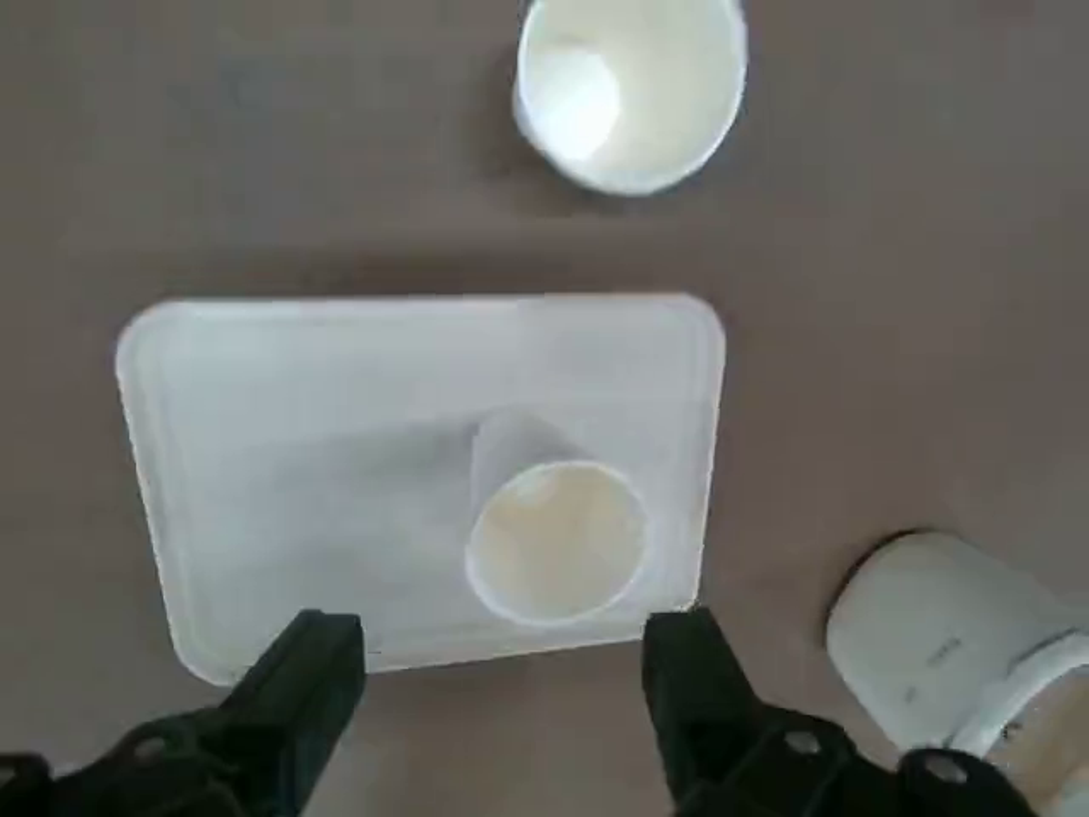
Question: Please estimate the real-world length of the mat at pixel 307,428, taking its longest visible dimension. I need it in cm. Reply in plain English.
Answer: Judging from the image, the mat at pixel 307,428 is about 30.7 centimetres long.

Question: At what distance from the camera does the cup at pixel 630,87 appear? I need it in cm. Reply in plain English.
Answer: Looking through the camera, the cup at pixel 630,87 is about 30.2 centimetres away.

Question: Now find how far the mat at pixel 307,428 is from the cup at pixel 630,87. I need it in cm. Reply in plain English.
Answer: The Euclidean distance from the cup at pixel 630,87 to the mat at pixel 307,428 measures 22.7 centimetres.

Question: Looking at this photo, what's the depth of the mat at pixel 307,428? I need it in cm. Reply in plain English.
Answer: The image puts the mat at pixel 307,428 at a depth of 33.5 centimetres.

